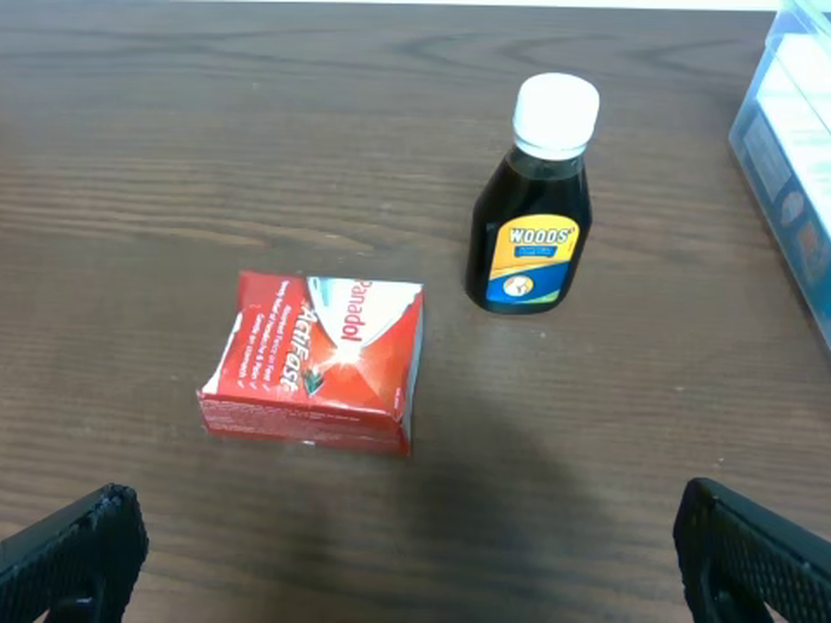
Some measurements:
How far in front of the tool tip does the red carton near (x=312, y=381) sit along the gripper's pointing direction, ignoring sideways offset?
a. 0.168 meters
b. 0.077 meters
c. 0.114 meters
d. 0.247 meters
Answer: c. 0.114 meters
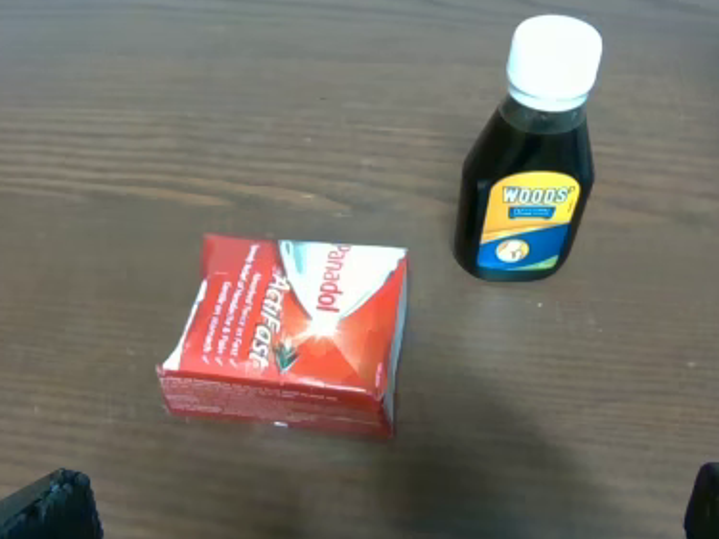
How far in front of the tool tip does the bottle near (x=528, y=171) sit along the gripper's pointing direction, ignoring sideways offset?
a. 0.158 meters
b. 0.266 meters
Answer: a. 0.158 meters
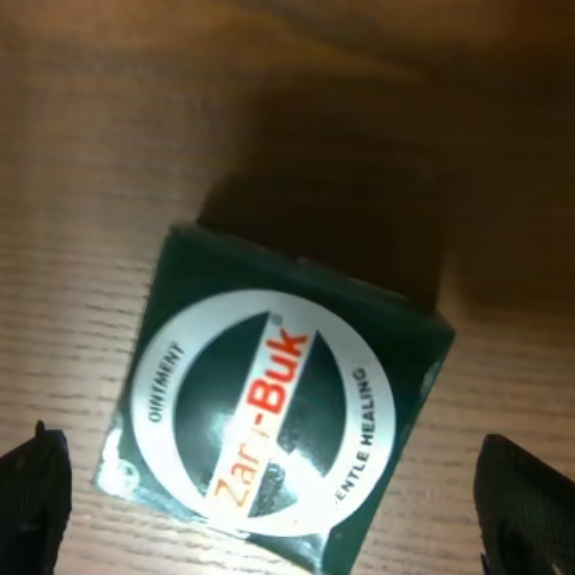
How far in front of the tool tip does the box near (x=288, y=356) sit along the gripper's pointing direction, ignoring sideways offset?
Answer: 0.013 meters
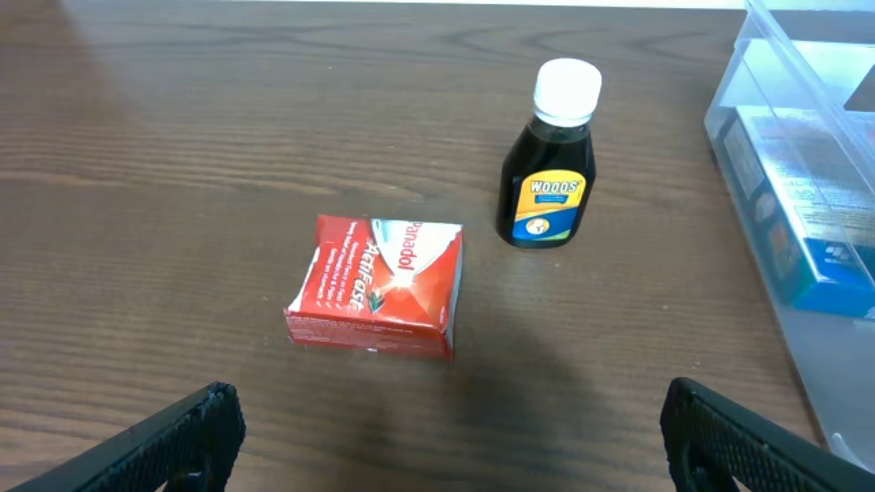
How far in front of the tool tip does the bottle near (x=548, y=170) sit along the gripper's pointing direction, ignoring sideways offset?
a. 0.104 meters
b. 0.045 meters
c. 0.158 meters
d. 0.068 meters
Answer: c. 0.158 meters
